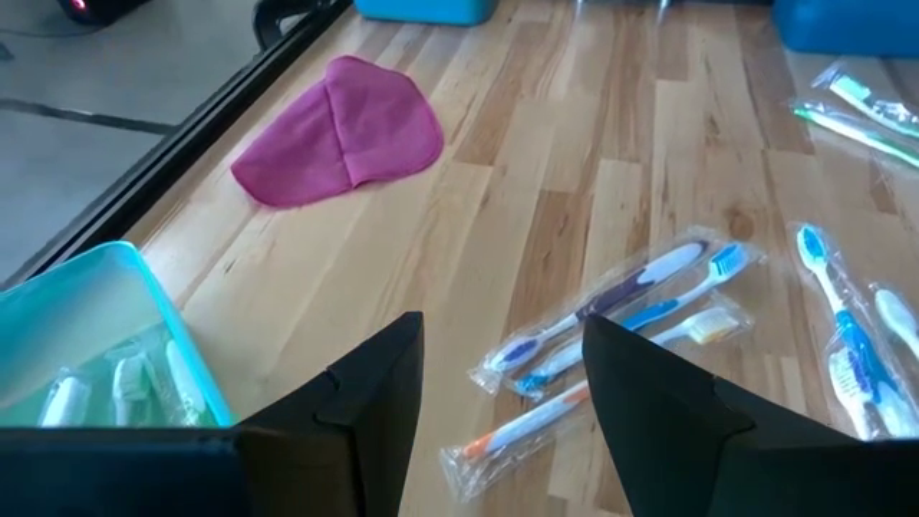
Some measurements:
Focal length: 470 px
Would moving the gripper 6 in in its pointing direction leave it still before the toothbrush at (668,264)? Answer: yes
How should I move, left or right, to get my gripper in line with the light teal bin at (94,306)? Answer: Left!
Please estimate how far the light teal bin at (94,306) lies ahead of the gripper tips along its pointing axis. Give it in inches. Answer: Looks like 6.5 in.
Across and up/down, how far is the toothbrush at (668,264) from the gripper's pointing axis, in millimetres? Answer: It's 131 mm to the right and 56 mm down.
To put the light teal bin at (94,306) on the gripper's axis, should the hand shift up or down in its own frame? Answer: The gripper should go down.
